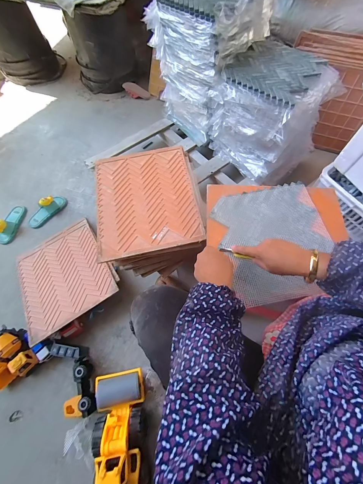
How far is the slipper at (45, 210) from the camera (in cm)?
87.5
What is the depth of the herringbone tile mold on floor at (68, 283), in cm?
73.6
